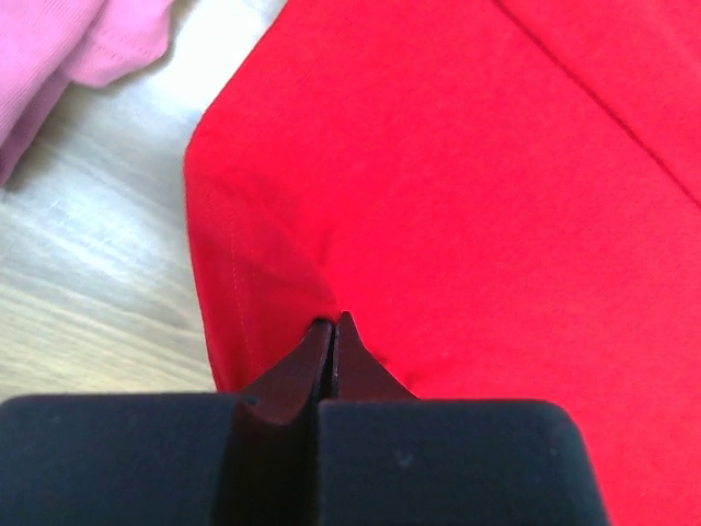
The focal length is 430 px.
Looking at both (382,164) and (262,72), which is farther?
(382,164)

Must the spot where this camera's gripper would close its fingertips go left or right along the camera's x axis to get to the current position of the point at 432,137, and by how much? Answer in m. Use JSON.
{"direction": "right", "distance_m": 0.041}

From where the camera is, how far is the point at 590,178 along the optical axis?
21.4cm

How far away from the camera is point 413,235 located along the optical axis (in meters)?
0.201

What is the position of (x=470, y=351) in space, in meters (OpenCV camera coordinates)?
(0.061, 0.043, 0.224)

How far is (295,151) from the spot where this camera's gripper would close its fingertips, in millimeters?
74

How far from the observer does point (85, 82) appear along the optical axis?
0.456 feet

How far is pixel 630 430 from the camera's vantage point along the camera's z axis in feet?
0.896

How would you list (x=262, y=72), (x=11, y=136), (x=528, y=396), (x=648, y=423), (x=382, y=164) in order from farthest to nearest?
(x=648, y=423) > (x=528, y=396) > (x=382, y=164) > (x=262, y=72) > (x=11, y=136)

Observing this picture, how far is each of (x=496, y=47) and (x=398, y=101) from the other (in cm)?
5.0

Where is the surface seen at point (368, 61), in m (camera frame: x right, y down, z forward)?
(0.006, -0.084, 0.173)

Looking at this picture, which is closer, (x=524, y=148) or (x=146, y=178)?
(x=146, y=178)

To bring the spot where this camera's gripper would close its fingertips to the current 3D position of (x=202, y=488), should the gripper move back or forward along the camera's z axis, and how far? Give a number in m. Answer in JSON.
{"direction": "back", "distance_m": 0.117}

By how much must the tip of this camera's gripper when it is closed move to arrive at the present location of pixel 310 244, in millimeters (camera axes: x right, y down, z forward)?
(-13, -29, 41)

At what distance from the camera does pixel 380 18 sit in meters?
0.169

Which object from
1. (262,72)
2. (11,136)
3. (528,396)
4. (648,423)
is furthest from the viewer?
(648,423)

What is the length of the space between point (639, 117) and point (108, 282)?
25.5 cm

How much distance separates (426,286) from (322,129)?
88mm

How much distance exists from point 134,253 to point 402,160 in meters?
0.119

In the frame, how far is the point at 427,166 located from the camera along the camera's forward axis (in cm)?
19.3

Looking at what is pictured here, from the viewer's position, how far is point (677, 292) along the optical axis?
0.250 meters

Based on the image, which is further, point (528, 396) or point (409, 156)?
point (528, 396)

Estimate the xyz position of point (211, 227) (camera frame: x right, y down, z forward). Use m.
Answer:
(-0.056, -0.016, 0.171)

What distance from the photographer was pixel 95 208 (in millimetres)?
165

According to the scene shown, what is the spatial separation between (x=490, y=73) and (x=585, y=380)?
0.594ft

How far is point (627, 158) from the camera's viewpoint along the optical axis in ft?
0.710

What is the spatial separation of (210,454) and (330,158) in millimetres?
160
